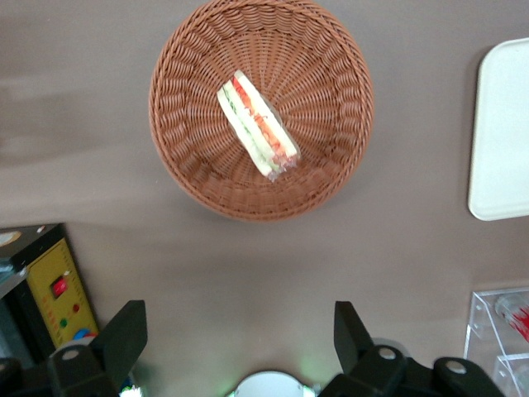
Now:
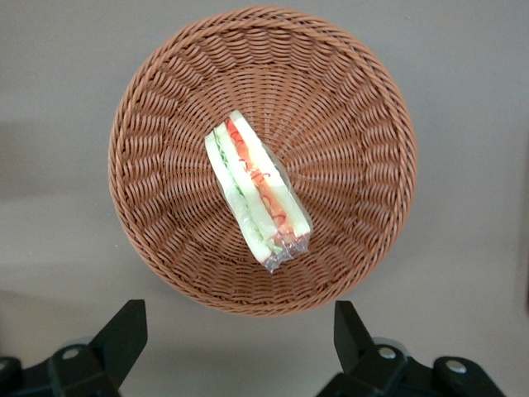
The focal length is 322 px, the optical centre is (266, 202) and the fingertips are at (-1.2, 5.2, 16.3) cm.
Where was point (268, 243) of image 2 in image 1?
[270, 163]
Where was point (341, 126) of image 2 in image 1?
[318, 75]
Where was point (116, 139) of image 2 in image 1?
[154, 99]
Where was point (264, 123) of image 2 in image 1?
[260, 78]
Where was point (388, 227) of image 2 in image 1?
[355, 150]
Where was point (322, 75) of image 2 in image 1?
[301, 36]
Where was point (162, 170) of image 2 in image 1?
[186, 121]
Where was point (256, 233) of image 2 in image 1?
[261, 157]
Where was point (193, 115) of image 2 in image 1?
[205, 76]
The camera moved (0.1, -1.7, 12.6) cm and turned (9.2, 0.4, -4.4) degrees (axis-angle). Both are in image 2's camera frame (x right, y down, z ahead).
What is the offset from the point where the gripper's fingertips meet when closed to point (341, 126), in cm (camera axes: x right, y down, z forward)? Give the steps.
Match in image 1: (318, 75)
Lens distortion: small
Corrected for the turn = (318, 75) rotated by (-9.2, -0.4, 4.4) degrees = (321, 136)
Parallax in x = 321 - 341 = -20 px
Pixels from centre = 321 - 266 = 55 px
Depth = (focal length · move right - pixels from centre · move ahead) / parallax = (322 · 0.1 - 55 · 12.6) / (-20) = (32.2 - 693) / (-20) = -660.8 / (-20) = 33.0 cm
Right of the camera = (x - centre x) · depth / focal length = (341 - 266) · 33.0 / 322 = 7.7 cm
Down from the camera = (y - centre y) · depth / focal length = (126 - 202) · 33.0 / 322 = -7.8 cm
From the fingertips = (right, down, depth) - fingertips = (7.7, -7.8, 33.0) - (-1.2, 5.2, 16.3) = (8.9, -13.0, 16.7) cm
Between the fingers? no
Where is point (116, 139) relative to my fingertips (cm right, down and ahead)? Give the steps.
Match in image 1: (154, 99)
Lens distortion: small
Corrected for the turn = (154, 99) rotated by (-9.2, -0.4, 4.4) degrees = (162, 146)
Parallax in x = 162 - 116 = 46 px
Pixels from centre = 162 - 266 = -104 px
Depth = (focal length · move right - pixels from centre · move ahead) / parallax = (322 · 0.1 - (-104) · 12.6) / 46 = (32.2 - (-1310.4)) / 46 = 1342.6 / 46 = 29.2 cm
Right of the camera ≈ -13.7 cm
Down from the camera ≈ -5.8 cm
From the fingertips = (right, down, depth) - fingertips = (-13.7, -5.8, 29.2) - (-1.2, 5.2, 16.3) = (-12.5, -11.0, 12.9) cm
Between the fingers? no
